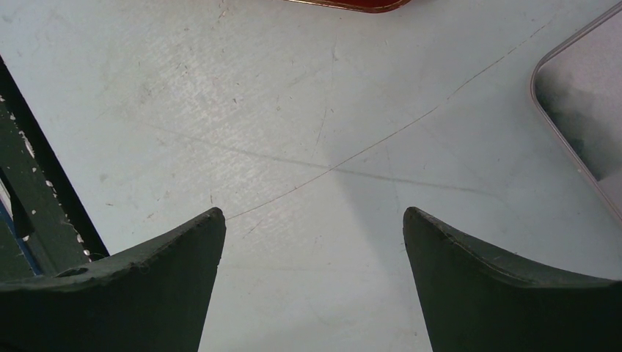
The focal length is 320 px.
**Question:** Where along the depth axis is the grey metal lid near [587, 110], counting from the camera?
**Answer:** Looking through the camera, the grey metal lid near [587, 110] is about 17.9 centimetres away.

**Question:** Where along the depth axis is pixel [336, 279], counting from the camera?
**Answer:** Looking through the camera, pixel [336, 279] is about 22.9 centimetres away.

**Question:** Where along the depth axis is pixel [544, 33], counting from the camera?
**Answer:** Looking through the camera, pixel [544, 33] is about 17.8 centimetres away.

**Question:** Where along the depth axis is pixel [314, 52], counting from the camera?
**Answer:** Looking through the camera, pixel [314, 52] is about 20.7 centimetres away.

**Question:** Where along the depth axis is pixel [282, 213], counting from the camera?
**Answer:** Looking through the camera, pixel [282, 213] is about 23.0 centimetres away.

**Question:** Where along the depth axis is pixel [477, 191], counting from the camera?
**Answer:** Looking through the camera, pixel [477, 191] is about 19.9 centimetres away.

